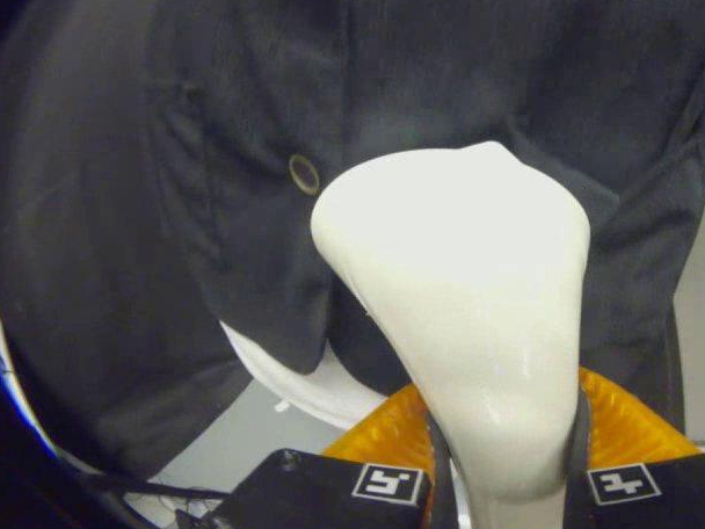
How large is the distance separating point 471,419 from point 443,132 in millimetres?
118

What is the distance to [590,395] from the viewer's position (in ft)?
0.316

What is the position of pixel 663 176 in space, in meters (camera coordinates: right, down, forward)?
(0.127, -0.041, 0.111)

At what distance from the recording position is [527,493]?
0.267ft

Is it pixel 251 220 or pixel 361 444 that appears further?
pixel 251 220

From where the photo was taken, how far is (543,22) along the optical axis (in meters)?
0.091

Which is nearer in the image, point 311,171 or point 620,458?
point 620,458

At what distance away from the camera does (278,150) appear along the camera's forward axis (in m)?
0.176

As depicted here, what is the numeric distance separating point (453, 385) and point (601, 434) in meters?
0.045

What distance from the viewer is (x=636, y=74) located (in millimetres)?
89

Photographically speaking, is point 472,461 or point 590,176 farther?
point 590,176

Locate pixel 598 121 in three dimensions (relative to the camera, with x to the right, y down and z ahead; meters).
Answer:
(0.090, -0.063, 0.109)

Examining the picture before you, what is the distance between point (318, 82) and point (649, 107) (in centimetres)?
13.7

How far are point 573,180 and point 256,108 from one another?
6.01 inches

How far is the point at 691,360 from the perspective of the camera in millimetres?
136

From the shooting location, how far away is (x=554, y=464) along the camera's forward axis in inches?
3.15

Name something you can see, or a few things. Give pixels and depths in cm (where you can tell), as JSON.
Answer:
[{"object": "steamer", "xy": [460, 285]}, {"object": "dark jacket", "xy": [508, 8], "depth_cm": 9.2}]

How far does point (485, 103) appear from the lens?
0.401ft
